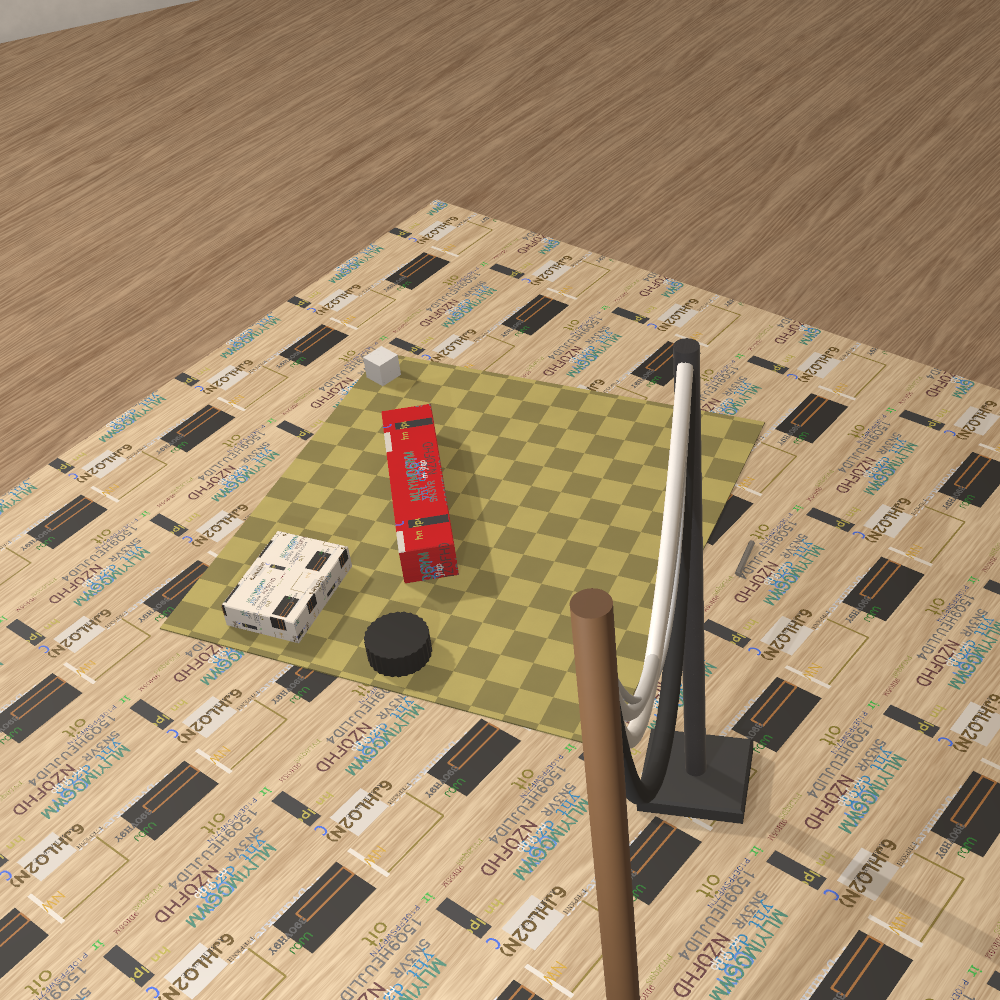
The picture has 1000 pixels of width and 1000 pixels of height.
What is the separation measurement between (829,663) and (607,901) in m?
0.488

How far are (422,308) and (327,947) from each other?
76.1 cm

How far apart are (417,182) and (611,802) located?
2.588 metres

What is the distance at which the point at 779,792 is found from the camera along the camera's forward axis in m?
1.111

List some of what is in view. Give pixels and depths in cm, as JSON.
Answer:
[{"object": "cap", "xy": [398, 644], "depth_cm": 122.6}]

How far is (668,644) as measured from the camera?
0.886 metres

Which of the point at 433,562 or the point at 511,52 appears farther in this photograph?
the point at 511,52

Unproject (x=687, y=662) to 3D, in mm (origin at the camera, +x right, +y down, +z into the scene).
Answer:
(124, 107, 1036)

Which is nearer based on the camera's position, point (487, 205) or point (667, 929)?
point (667, 929)

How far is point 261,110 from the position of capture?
348.1 cm

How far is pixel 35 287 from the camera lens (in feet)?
9.843

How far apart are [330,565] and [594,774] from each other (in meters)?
0.632

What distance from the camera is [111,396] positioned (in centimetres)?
270.2

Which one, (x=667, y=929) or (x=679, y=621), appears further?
(x=667, y=929)

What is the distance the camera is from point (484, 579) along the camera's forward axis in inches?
51.33

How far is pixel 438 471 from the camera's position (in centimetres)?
135.9

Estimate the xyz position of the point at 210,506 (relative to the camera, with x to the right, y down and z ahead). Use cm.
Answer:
(-26.0, 0.6, 141.3)

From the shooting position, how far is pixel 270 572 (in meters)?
1.300
